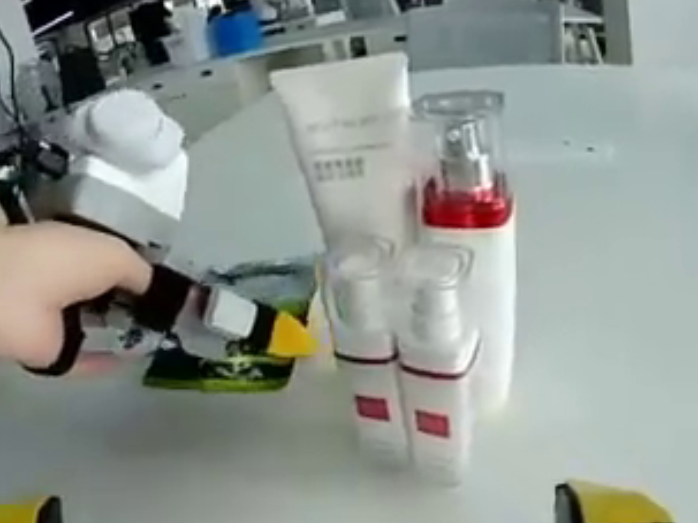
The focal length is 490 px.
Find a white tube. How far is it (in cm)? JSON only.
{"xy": [344, 109], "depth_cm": 19.3}
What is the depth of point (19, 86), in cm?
322.3
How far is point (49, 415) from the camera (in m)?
0.326
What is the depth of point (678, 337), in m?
0.240
